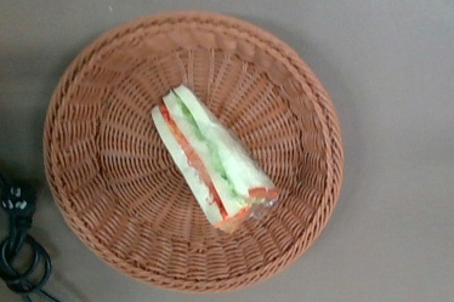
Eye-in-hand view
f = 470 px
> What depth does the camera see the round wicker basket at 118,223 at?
About 51.4 cm
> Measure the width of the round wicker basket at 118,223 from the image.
About 29.0 cm
